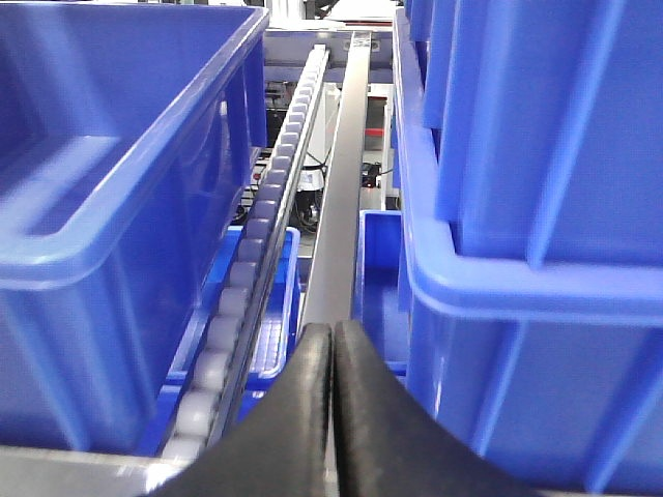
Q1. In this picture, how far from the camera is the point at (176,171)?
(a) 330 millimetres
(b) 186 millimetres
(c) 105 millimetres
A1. a

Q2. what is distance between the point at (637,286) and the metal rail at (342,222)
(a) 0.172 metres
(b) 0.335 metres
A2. b

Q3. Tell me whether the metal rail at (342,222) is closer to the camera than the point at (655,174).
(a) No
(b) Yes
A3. a

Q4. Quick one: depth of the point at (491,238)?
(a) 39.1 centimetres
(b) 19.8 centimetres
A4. b

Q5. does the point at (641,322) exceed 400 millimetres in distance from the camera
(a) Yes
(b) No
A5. b

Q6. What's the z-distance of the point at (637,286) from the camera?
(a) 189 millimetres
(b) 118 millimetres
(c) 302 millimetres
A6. a

